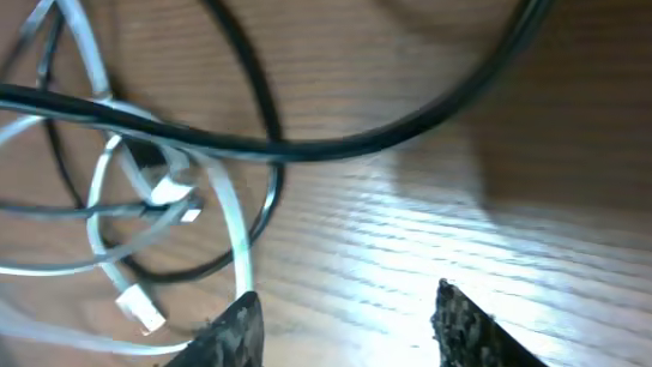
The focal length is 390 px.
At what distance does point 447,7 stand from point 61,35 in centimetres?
18.3

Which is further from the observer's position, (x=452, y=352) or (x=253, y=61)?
(x=253, y=61)

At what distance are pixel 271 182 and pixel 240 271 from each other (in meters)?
0.048

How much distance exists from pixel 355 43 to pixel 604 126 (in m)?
0.073

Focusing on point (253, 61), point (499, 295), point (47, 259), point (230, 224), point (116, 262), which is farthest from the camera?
point (47, 259)

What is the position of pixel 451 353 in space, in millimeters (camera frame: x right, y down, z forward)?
(27, 37, 83)

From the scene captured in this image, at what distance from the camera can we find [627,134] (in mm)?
94

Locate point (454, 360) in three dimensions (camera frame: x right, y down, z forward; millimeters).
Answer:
(27, 38, 81)

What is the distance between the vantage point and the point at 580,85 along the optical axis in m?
0.096

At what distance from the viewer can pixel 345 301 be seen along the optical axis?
0.149 metres

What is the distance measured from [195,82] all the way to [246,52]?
2.9cm

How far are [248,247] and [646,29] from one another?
148 millimetres

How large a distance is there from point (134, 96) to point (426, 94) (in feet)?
0.432

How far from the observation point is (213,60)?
151 millimetres

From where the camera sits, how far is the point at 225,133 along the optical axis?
0.514ft

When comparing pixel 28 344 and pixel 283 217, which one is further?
pixel 28 344

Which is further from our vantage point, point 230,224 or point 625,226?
point 230,224

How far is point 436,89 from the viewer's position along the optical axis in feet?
0.372

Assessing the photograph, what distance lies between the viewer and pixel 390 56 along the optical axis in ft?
0.387

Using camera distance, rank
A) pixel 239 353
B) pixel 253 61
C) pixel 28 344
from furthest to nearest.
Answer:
pixel 28 344, pixel 253 61, pixel 239 353

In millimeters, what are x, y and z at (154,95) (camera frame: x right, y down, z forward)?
(-74, -38, 171)

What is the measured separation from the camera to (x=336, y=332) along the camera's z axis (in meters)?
0.155

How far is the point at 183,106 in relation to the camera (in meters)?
0.164
